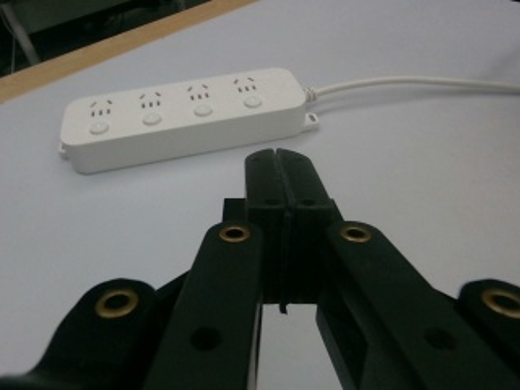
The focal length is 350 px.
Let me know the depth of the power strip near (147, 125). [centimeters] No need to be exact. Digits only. 28
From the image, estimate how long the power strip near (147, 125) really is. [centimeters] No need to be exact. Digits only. 20
